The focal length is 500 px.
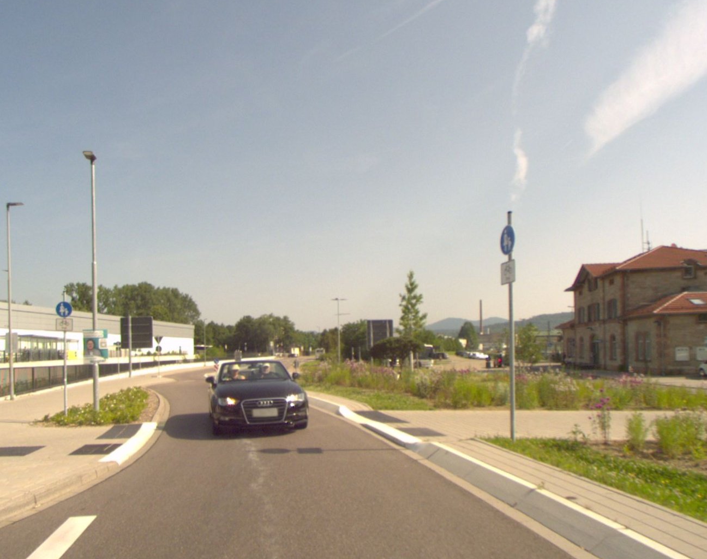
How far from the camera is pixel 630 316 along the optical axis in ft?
139

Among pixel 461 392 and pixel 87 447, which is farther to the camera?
pixel 461 392

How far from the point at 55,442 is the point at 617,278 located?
47.7m

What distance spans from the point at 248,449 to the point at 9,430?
675 cm

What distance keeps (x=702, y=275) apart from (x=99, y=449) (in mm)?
49094

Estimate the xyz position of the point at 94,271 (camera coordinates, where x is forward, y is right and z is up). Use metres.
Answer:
(11.65, -6.42, 0.20)

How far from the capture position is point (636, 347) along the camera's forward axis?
43242mm

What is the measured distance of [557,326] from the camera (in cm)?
6447

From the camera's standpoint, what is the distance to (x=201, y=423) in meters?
11.0

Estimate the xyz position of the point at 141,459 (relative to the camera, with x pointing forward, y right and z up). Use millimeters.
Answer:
(7183, -3376, -2833)

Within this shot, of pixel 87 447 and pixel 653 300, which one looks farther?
pixel 653 300

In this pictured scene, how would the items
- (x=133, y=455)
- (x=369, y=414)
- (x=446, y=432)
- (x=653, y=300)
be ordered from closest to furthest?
(x=133, y=455), (x=446, y=432), (x=369, y=414), (x=653, y=300)

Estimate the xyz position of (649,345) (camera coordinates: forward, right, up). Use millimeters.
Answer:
(41507, 22551, -5443)

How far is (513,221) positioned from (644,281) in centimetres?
4353

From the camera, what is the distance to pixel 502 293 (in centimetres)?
735

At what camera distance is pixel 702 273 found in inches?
1760

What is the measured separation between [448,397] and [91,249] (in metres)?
10.2

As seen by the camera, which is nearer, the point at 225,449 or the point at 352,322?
the point at 225,449

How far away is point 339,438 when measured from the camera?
857 cm

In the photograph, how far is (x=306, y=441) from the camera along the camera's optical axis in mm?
8330

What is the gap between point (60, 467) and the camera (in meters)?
6.40

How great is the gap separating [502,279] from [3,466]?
7.72m

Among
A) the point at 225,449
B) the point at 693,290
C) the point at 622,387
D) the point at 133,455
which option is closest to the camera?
the point at 133,455
